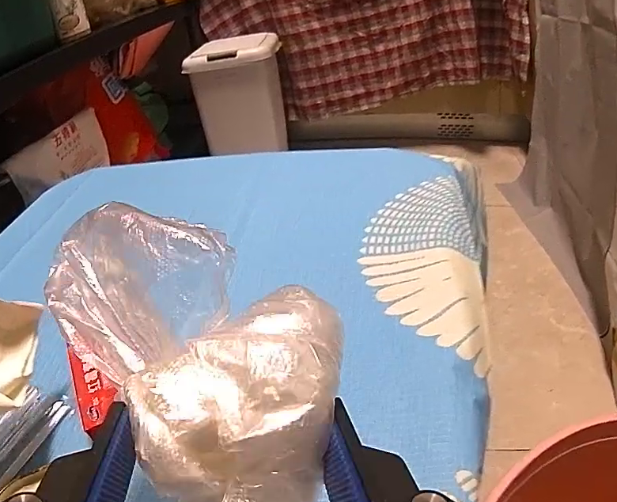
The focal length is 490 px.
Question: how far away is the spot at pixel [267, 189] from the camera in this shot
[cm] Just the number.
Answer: 46.0

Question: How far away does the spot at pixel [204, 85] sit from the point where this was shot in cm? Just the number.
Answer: 99.1

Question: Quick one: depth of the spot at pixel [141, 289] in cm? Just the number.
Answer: 12.8

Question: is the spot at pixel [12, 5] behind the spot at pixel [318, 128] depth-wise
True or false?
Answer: False.

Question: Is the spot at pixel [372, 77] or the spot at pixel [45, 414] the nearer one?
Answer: spot at pixel [45, 414]

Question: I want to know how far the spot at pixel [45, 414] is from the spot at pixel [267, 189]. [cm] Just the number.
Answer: 28.7

